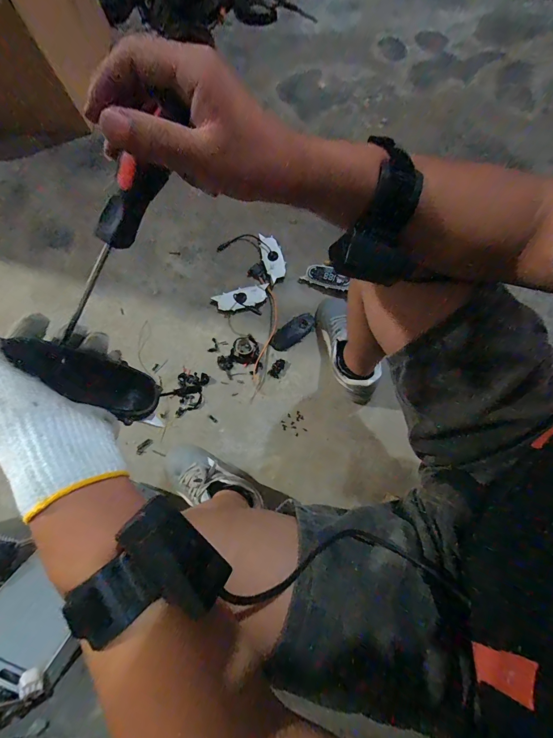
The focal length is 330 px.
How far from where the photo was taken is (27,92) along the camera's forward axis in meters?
0.884

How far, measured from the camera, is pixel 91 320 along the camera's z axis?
2.856 ft

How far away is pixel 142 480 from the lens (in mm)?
779

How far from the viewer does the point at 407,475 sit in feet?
2.423

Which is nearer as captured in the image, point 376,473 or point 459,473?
point 459,473

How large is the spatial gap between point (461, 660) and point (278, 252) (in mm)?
845

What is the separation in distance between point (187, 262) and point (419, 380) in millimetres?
756

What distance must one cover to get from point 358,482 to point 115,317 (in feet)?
2.465

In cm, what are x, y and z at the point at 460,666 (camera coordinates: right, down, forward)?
(14.6, 23.5, 25.9)

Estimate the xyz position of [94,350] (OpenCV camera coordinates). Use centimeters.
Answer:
(-16.3, -1.6, 29.3)

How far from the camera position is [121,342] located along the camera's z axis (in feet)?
2.787

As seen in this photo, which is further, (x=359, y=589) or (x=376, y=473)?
(x=376, y=473)

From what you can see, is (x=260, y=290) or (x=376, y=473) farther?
(x=260, y=290)

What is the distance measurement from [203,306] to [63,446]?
69.6 cm

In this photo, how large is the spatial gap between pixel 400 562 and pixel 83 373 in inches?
13.84

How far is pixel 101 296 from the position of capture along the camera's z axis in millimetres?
895

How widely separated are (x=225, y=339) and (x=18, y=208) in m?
0.760

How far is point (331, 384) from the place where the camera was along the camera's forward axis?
0.818 metres

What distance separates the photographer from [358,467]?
762 millimetres

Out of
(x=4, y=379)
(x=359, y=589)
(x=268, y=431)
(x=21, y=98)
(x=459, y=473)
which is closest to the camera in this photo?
(x=4, y=379)

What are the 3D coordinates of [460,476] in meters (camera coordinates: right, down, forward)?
(0.217, 0.127, 0.387)

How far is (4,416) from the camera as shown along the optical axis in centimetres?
21.0

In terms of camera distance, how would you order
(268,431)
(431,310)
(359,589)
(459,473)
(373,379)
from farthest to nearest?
(268,431) → (373,379) → (459,473) → (431,310) → (359,589)
